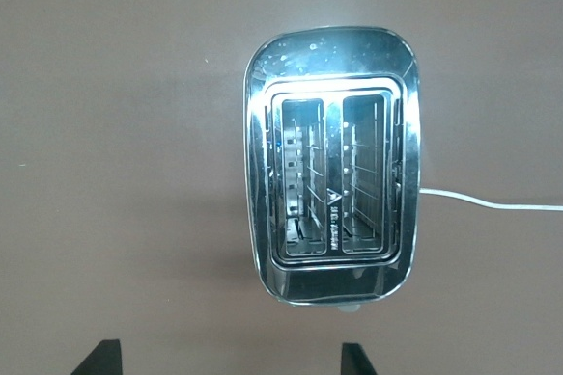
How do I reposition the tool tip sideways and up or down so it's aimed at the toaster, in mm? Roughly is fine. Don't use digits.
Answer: Right: eighty millimetres and up: eighty-three millimetres.
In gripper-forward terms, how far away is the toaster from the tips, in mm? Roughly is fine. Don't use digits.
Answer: One hundred eighty-three millimetres.
